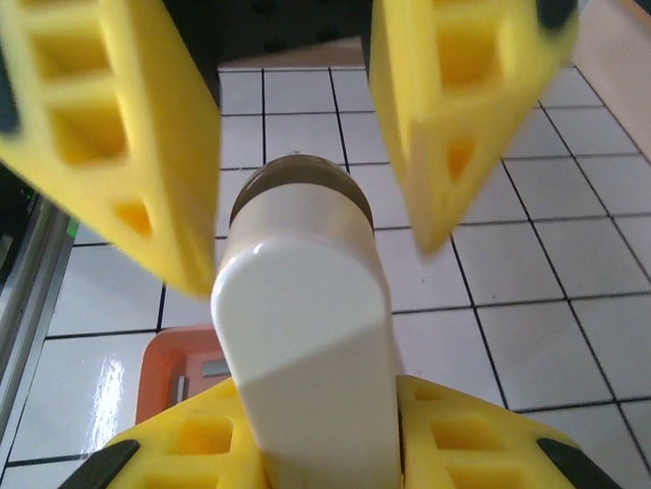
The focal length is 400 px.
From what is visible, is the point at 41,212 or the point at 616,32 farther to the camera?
the point at 616,32

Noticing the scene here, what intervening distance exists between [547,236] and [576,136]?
0.646ft

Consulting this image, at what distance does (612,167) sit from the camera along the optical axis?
1.691ft

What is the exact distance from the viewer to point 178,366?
343 mm

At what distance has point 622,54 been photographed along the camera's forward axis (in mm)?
557

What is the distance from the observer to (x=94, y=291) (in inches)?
15.10

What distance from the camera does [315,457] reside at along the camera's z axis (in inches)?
2.62

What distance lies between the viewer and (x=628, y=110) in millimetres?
552

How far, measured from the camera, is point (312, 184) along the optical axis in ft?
0.214

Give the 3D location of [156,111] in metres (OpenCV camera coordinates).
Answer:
(-0.027, -0.022, 0.064)

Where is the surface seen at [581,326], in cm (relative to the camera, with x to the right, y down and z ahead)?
(25.0, 7.6, 38.9)

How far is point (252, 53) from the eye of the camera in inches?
4.81

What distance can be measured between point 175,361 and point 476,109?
341 mm

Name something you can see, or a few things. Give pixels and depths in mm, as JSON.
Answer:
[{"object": "stapler", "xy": [305, 336], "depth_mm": 55}]

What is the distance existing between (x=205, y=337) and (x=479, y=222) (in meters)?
0.317

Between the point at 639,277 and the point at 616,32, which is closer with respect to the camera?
the point at 639,277

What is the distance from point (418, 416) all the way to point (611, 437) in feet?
1.206

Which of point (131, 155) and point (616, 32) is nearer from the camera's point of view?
point (131, 155)
